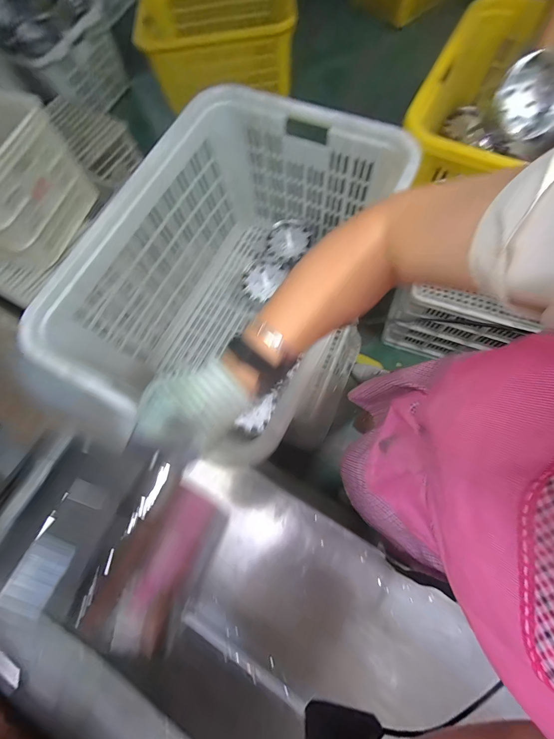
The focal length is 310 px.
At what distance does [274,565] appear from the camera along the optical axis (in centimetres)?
59.6

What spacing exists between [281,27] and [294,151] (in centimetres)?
168.8

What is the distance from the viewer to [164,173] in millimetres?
804

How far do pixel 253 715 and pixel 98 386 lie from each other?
0.590 metres

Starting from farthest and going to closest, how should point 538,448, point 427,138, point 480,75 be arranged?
1. point 480,75
2. point 427,138
3. point 538,448

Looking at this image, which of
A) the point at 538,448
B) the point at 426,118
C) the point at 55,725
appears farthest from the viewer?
the point at 426,118

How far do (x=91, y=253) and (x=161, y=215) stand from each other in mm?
237

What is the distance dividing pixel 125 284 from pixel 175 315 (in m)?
0.258

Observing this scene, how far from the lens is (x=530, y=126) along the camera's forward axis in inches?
32.93

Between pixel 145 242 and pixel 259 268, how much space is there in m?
0.351

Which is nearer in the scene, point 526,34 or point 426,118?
point 526,34

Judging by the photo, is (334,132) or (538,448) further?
(334,132)

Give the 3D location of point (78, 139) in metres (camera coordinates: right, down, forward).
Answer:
(-1.072, -1.241, 1.658)

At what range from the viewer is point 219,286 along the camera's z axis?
1134mm

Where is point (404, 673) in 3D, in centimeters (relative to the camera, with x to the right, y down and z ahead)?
(21.5, 51.1, 51.7)

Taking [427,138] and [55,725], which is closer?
[55,725]

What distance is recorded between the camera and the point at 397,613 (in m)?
0.556

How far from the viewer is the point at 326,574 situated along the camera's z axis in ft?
1.924

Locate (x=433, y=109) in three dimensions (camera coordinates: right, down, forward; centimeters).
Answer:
(60.1, -99.7, 117.5)

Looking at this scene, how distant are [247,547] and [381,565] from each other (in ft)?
0.834

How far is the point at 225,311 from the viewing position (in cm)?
107.6

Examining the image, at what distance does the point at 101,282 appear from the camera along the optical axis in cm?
75.8

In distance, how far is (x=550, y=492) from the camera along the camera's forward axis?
0.153 m
